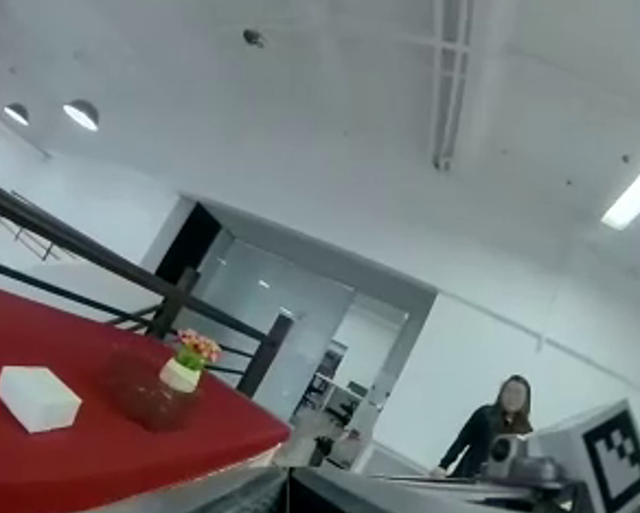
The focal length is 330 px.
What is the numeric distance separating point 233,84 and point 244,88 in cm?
16.1

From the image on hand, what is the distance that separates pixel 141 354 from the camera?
3.482ft

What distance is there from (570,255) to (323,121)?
123.69 inches

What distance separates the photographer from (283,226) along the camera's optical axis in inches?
145.56

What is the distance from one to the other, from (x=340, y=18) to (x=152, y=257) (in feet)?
12.044

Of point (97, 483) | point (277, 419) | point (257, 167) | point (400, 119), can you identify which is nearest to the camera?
point (97, 483)

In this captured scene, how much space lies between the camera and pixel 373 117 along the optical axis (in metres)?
3.606

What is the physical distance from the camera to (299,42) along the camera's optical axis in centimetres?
307.4

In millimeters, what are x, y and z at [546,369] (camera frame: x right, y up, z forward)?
(2089, -964, 2637)

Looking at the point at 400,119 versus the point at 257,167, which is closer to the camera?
the point at 400,119

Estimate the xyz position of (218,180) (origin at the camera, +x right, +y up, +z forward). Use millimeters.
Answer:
(-1298, 1001, 4142)

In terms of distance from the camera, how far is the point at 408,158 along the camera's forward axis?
3.710 meters

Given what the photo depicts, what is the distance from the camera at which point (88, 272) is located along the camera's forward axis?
253.2 centimetres

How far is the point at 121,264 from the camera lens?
129.3cm

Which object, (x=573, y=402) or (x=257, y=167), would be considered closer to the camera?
(x=573, y=402)

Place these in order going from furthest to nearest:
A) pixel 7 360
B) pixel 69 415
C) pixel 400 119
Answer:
pixel 400 119, pixel 7 360, pixel 69 415

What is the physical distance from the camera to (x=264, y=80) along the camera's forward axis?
3.808 meters

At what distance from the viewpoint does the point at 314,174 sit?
12.657ft

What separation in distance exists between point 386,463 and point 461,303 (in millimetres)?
1627

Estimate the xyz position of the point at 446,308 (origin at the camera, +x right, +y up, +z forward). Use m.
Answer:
(1.200, -0.470, 3.050)

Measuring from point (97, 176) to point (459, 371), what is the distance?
6.157 metres

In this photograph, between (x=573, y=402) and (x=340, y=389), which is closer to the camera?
(x=573, y=402)

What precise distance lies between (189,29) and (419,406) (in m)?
4.698
